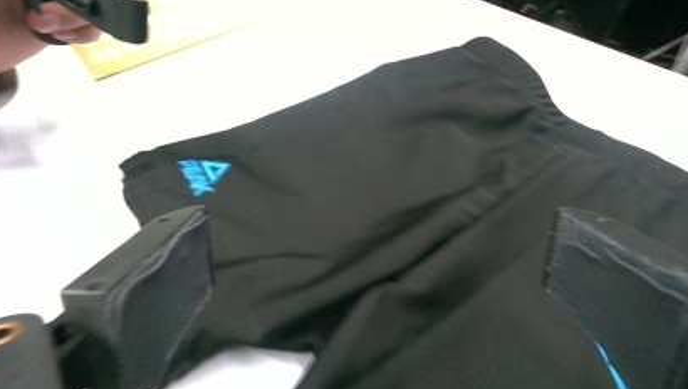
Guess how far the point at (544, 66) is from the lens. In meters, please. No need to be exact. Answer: about 0.36m
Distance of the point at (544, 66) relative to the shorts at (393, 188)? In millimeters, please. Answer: about 240mm
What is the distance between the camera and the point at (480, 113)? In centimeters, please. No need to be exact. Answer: about 28cm
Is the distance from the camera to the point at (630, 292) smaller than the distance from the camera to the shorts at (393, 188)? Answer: yes
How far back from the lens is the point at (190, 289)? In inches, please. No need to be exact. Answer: about 3in
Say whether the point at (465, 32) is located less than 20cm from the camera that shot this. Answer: no
